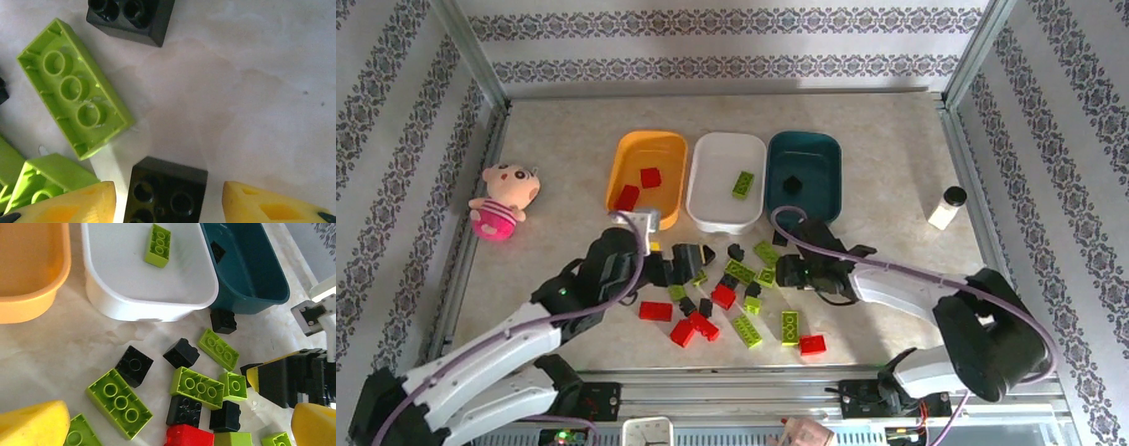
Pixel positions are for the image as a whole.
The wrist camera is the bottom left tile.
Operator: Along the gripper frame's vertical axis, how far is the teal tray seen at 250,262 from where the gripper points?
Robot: 2 millimeters up
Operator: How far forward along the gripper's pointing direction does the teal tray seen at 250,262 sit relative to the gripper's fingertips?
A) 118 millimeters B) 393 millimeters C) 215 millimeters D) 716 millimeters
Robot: B) 393 millimeters
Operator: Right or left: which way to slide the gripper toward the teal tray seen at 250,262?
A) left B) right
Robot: B) right
